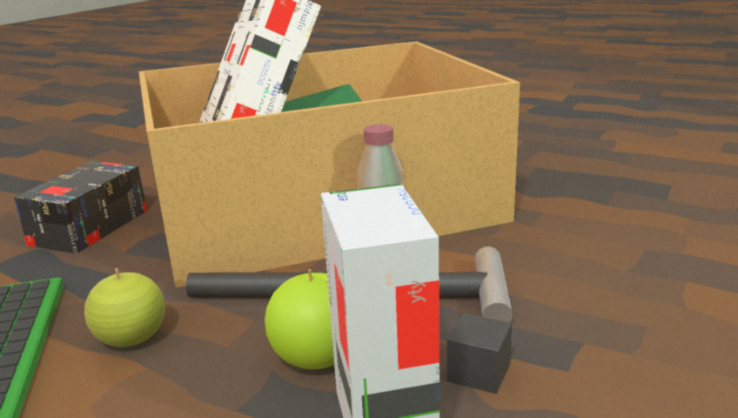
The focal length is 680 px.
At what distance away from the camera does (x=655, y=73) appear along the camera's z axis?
4.849 feet

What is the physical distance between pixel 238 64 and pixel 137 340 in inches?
12.97

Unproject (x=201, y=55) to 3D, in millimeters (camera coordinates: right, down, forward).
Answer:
(-475, -435, 1922)

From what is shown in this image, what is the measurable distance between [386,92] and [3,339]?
620mm

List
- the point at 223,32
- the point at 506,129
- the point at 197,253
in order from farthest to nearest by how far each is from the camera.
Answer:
the point at 223,32
the point at 506,129
the point at 197,253

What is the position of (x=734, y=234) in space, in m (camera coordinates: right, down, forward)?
(0.412, 0.029, 0.764)

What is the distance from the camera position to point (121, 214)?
0.86 m

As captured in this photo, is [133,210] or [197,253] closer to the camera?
[197,253]

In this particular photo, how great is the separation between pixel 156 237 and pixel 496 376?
0.48 m

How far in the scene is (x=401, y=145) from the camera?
0.74 metres

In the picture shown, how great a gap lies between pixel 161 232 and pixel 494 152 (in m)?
0.42

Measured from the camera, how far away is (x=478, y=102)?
74.6cm

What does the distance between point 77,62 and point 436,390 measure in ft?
5.84

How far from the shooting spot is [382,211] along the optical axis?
1.450 feet

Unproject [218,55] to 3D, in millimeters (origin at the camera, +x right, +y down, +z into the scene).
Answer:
(-425, -433, 1911)

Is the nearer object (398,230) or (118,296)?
(398,230)

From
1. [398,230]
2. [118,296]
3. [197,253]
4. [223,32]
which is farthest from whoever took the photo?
[223,32]

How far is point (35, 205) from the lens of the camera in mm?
787

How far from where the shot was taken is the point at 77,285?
72.6cm

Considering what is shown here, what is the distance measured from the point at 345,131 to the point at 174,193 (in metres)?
0.18

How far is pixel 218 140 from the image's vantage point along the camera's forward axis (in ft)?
2.19

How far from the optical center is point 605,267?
70.9 centimetres
